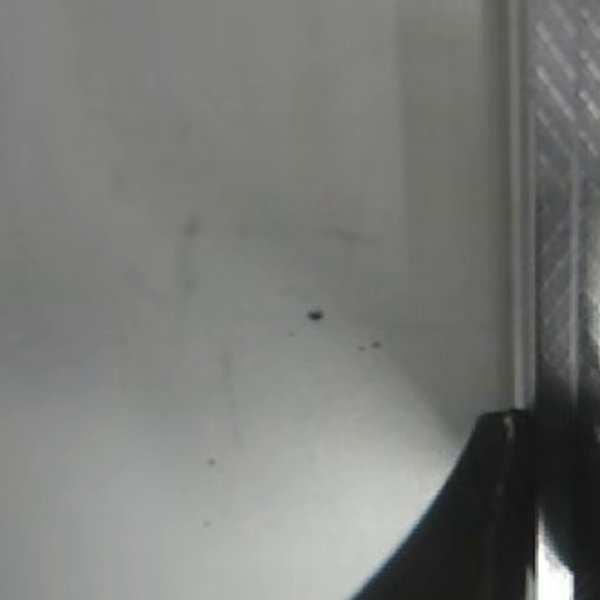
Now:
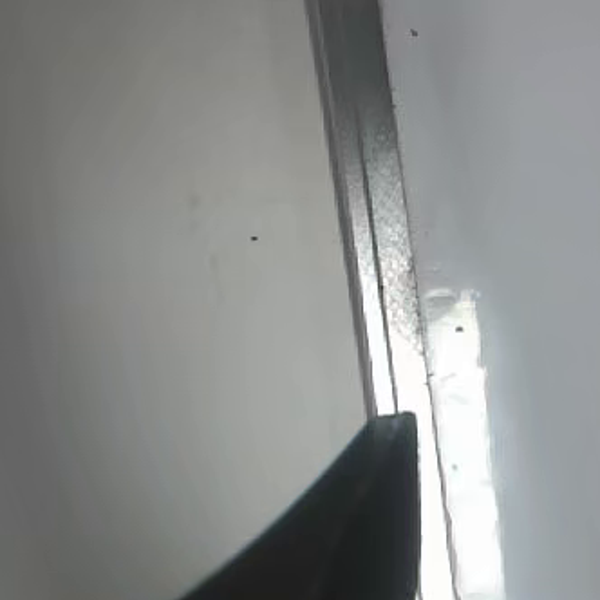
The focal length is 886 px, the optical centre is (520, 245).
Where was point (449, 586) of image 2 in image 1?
out of view
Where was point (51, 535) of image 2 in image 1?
out of view
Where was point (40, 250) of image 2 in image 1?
out of view
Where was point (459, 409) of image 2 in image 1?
out of view
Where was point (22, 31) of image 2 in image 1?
out of view
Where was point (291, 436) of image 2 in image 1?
out of view
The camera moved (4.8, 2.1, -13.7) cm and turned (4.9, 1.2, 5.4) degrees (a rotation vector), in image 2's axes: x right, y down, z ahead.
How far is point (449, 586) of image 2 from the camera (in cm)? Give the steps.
Match in image 1: out of view, so can't triangulate
Depth by eye ≈ 28.5 cm
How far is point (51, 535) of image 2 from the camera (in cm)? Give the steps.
Match in image 1: out of view, so can't triangulate
Depth by eye ≈ 25.7 cm
